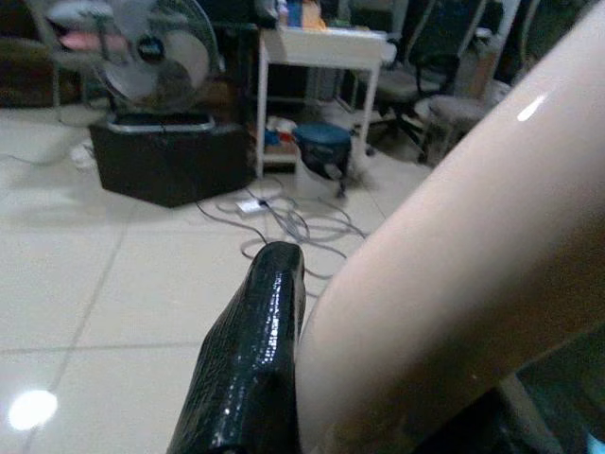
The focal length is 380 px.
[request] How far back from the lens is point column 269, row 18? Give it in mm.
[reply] 1367 mm from the camera.
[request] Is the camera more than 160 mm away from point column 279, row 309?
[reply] No.
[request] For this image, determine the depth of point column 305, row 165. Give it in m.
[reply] The camera is 1.517 m from point column 305, row 165.
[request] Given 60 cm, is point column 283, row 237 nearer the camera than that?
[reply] No.
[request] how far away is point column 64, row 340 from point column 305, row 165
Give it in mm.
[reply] Around 975 mm.
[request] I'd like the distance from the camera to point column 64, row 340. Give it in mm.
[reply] Around 930 mm.
